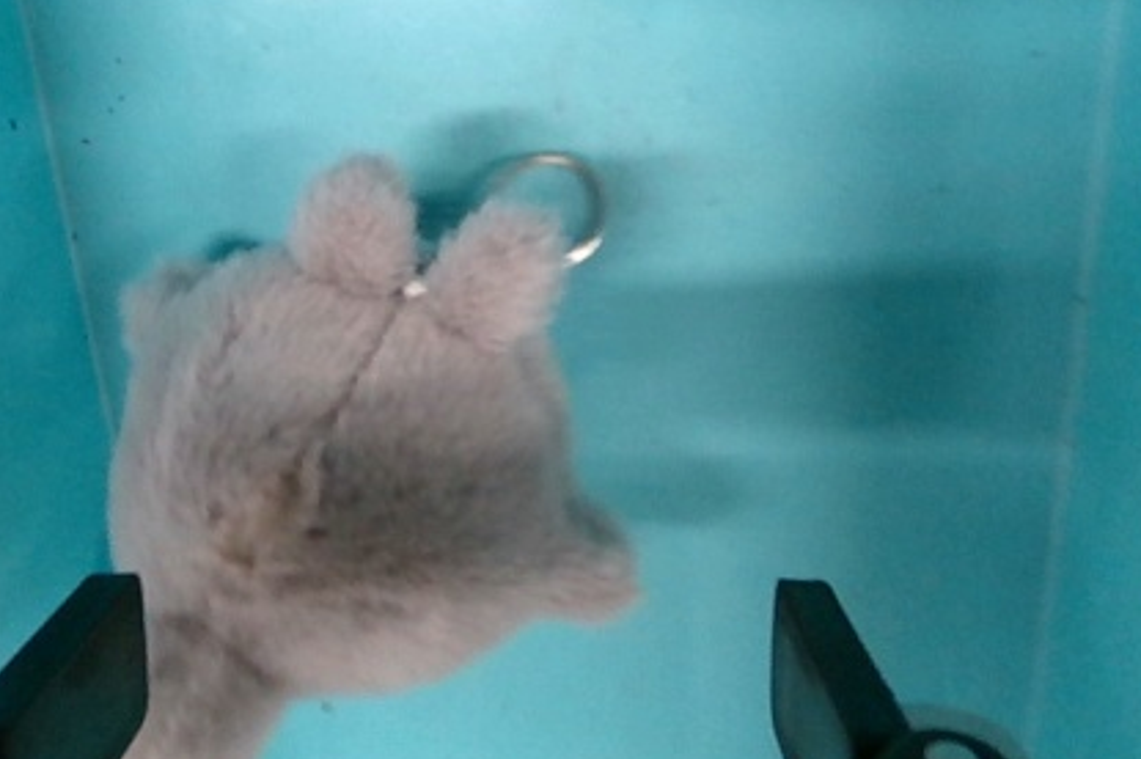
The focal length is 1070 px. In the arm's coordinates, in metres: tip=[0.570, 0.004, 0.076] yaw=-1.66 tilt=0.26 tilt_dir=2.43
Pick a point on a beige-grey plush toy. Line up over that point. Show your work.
Beige-grey plush toy: pixel (350, 474)
Going straight down, the gripper lands at: (470, 602)
Offset right in the picture ≈ -0.019 m
Offset up in the picture ≈ 0.022 m
Picture right, in the arm's axes = (cos(yaw), sin(yaw)) = (cos(-1.66), sin(-1.66)) = (-0.089, -0.996)
Picture up, in the arm's axes = (-sin(yaw), cos(yaw)) = (0.996, -0.089)
Move = offset right × picture right + offset up × picture up = -0.019 × (-0.089, -0.996) + 0.022 × (0.996, -0.089) = (0.024, 0.017) m
New position = tip + move = (0.570, 0.004) + (0.024, 0.017) = (0.594, 0.021) m
Distance to move = √(0.024² + 0.017²) = 0.029 m
Lined up before the move (within 0.02 m)? 0.029 ≥ 0.02, so no
